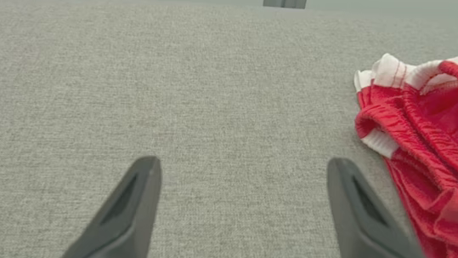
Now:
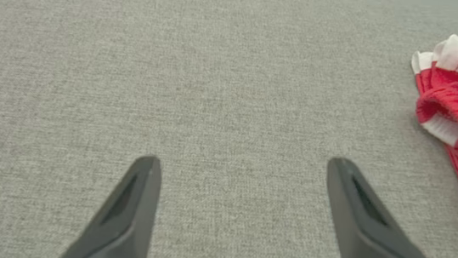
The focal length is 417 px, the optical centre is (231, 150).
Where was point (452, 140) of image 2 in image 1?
[389, 152]
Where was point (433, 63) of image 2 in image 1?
[372, 81]
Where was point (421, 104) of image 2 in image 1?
[359, 121]
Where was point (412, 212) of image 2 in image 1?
hidden
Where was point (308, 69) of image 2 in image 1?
[254, 96]
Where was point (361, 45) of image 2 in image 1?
[306, 68]
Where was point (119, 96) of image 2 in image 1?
[74, 138]
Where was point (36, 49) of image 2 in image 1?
out of view
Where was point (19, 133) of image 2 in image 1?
out of view
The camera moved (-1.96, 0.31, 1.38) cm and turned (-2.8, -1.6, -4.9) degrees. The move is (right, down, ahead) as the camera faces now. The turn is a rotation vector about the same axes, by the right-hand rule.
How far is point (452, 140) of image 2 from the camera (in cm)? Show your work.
Same point in image 1: (389, 152)
Lens distortion: small
With the camera's turn undone = (389, 152) rotated by (2.8, 1.6, 4.9) degrees = (403, 146)
Parallax in x = 403 − 452 = -49 px
Pixels from centre = 403 − 231 = 172 px
Depth = (focal length × move right − pixels from centre × move ahead) / parallax = (417 × (-1.96) − 172 × 1.38) / (-49) = (-817.32 − 237.36) / (-49) = -1054.68 / (-49) = 21.5 cm
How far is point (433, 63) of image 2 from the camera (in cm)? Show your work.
Same point in image 1: (372, 81)
Lens distortion: small
With the camera's turn undone = (372, 81) rotated by (2.8, 1.6, 4.9) degrees = (393, 72)
Parallax in x = 393 − 433 = -40 px
Pixels from centre = 393 − 231 = 162 px
Depth = (focal length × move right − pixels from centre × move ahead) / parallax = (417 × (-1.96) − 162 × 1.38) / (-40) = (-817.32 − 223.56) / (-40) = -1040.88 / (-40) = 26.0 cm
